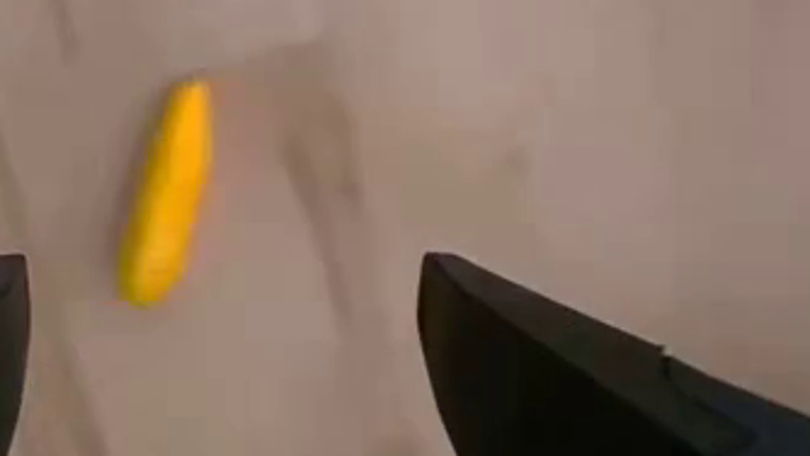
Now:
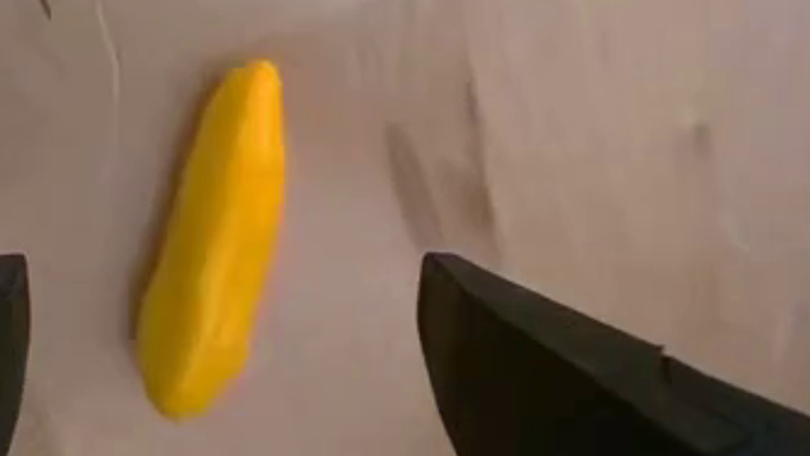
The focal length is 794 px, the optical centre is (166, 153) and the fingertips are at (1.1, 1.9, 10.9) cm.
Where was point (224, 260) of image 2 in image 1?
[166, 202]
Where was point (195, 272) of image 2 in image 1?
[149, 209]
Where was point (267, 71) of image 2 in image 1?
[197, 88]
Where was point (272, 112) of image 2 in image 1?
[200, 114]
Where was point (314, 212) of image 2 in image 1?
[235, 185]
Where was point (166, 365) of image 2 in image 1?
[130, 268]
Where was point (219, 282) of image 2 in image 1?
[163, 215]
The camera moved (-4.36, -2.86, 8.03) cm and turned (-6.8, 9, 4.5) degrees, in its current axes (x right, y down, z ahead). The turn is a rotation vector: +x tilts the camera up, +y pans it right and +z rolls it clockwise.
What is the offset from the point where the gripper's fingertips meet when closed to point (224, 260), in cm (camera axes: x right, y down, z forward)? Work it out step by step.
Match in image 1: (166, 202)
Lens distortion: small
Without the rotation = (166, 202) rotated by (6.8, -9, -4.5) degrees = (40, 112)
Disparity in x = 40 - 224 = -184 px
Pixels from centre = 40 - 166 = -126 px
Depth = (focal length × move right - pixels from centre × move ahead) / disparity = (794 × (-4.36) - (-126) × 8.03) / (-184) = (-3461.84 - (-1011.78)) / (-184) = -2450.06 / (-184) = 13.3 cm
Right of the camera = (x - centre x) × depth / focal length = (224 - 166) × 13.3 / 794 = 1.0 cm
Down from the camera = (y - centre y) × depth / focal length = (260 - 153) × 13.3 / 794 = 1.8 cm
Offset = (right, down, depth) - fingertips = (1.0, 1.8, 13.3) - (1.1, 1.9, 10.9) = (-0.1, -0.1, 2.4) cm
Between the fingers? no
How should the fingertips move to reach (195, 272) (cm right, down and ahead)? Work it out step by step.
Match in image 1: (149, 209)
Lens distortion: small
Without the rotation = (149, 209) rotated by (6.8, -9, -4.5) degrees = (24, 121)
Disparity in x = 24 - 195 = -171 px
Pixels from centre = 24 - 166 = -142 px
Depth = (focal length × move right - pixels from centre × move ahead) / disparity = (794 × (-4.36) - (-142) × 8.03) / (-171) = (-3461.84 - (-1140.26)) / (-171) = -2321.58 / (-171) = 13.6 cm
Right of the camera = (x - centre x) × depth / focal length = (195 - 166) × 13.6 / 794 = 0.5 cm
Down from the camera = (y - centre y) × depth / focal length = (272 - 153) × 13.6 / 794 = 2.0 cm
Offset = (right, down, depth) - fingertips = (0.5, 2.0, 13.6) - (1.1, 1.9, 10.9) = (-0.6, 0.1, 2.7) cm
Between the fingers? no
